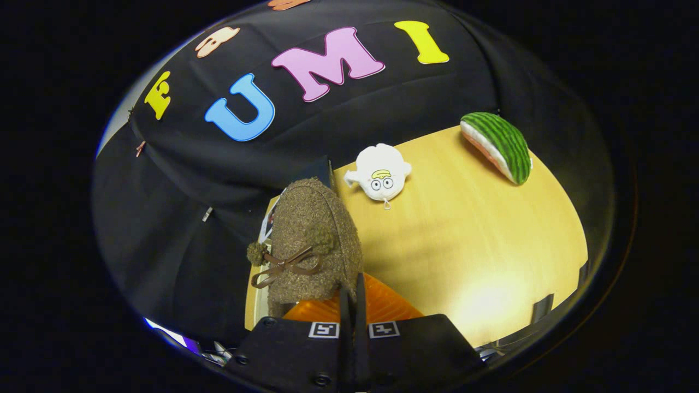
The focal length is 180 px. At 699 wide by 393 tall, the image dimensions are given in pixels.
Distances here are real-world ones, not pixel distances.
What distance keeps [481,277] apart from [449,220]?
0.604ft

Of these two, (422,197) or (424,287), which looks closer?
(424,287)

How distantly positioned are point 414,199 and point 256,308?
76.6 centimetres

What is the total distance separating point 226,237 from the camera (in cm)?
98.9

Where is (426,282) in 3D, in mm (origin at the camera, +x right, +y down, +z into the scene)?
(160, 203, 344)

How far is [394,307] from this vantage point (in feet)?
0.286

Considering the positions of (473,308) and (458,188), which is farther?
(458,188)

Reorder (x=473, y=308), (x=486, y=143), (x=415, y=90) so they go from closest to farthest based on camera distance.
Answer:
(x=473, y=308), (x=486, y=143), (x=415, y=90)

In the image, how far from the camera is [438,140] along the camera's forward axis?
1.992 ft

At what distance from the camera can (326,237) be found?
4.85 inches

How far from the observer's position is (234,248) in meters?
1.003

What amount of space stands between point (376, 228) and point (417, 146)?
1.351 feet

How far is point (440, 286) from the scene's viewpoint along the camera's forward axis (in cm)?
32.2

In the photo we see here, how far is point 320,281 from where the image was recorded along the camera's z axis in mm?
105

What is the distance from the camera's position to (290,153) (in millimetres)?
796

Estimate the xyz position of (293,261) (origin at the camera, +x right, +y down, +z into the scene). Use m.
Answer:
(-0.042, 0.046, 0.113)

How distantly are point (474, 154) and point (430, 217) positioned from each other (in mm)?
308

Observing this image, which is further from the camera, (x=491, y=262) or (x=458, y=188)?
(x=458, y=188)

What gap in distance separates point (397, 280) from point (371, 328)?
364mm

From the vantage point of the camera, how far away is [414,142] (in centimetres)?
66.9

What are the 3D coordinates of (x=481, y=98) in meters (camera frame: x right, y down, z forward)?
(0.666, -0.634, 0.596)

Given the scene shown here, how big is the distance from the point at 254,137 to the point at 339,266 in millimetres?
844

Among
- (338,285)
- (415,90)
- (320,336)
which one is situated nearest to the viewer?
(320,336)
